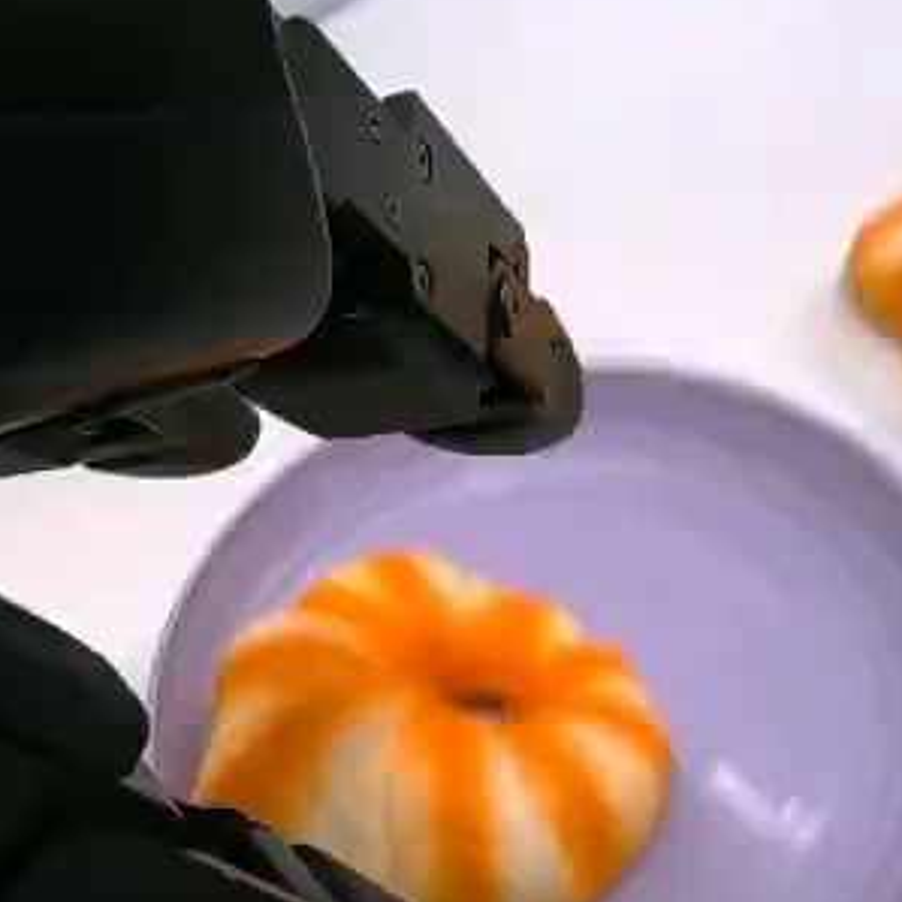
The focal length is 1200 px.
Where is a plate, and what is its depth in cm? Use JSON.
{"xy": [791, 598], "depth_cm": 30.1}
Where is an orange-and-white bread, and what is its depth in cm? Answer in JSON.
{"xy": [429, 725], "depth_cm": 25.7}
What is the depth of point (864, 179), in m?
0.388
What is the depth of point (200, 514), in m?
0.371
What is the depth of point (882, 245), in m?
0.337
